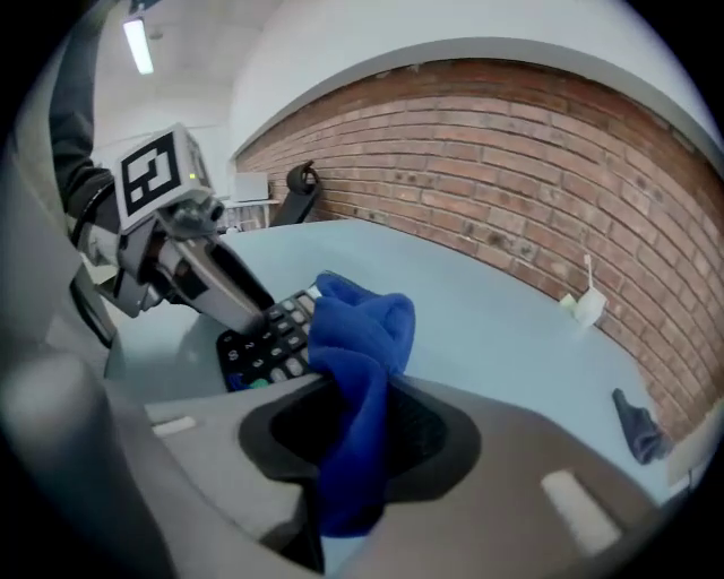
The z-distance from the camera to the surface at (470, 226) is 19.3 inches.
The actual distance between the surface at (515, 234) and the surface at (470, 226) is close to 5.7 inches.
Measured in 3D, the distance from the surface at (460, 255) to the surface at (336, 210) is 27.1 inches.
From where the picture was taken, the surface at (336, 210) is about 35.5 inches away.
For the surface at (387, 233) versus the surface at (460, 255), closer to the camera is the surface at (460, 255).
The distance from the camera to the surface at (515, 234) is 15.7 inches.
Of the two, the surface at (235, 317) and the surface at (444, 137), the farther is the surface at (444, 137).
